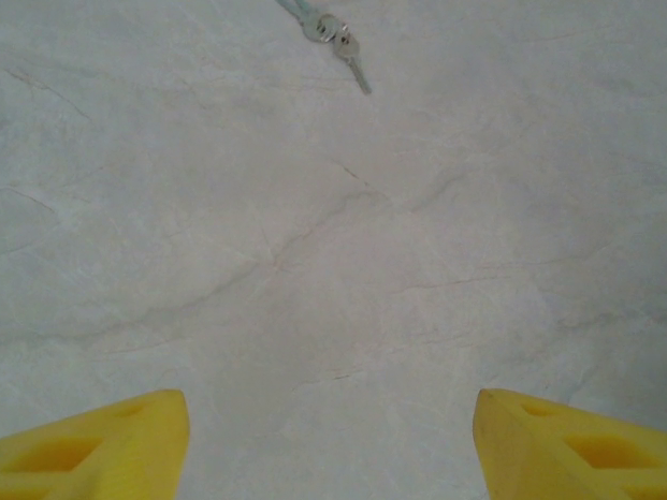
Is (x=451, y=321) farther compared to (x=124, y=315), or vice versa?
(x=451, y=321)

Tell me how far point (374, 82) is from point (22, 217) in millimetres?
210

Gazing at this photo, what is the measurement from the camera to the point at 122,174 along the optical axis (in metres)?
0.227

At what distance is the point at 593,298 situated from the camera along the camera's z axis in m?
0.257

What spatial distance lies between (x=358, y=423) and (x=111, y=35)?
257 mm

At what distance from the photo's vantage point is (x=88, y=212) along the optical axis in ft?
0.727

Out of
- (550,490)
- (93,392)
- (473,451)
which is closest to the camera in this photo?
(550,490)

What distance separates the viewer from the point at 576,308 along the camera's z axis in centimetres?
25.4

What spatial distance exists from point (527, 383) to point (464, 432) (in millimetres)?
47

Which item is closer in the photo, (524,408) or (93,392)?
(524,408)

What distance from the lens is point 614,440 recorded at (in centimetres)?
7.0

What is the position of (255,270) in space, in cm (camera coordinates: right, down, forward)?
(-4.3, 1.1, 23.0)

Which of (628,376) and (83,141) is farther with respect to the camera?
(628,376)

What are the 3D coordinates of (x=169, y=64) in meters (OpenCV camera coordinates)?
(-0.094, -0.106, 0.239)

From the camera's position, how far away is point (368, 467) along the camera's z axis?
22.5 centimetres

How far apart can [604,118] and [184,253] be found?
276mm

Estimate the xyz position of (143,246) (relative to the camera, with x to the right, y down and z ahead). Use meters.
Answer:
(-0.102, -0.002, 0.223)

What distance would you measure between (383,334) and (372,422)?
0.048 metres

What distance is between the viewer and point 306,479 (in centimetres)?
22.0

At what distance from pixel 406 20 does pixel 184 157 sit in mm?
161

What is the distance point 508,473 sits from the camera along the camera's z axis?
3.08 inches

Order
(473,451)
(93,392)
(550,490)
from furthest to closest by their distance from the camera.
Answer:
(473,451)
(93,392)
(550,490)

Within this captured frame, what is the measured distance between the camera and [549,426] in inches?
2.82
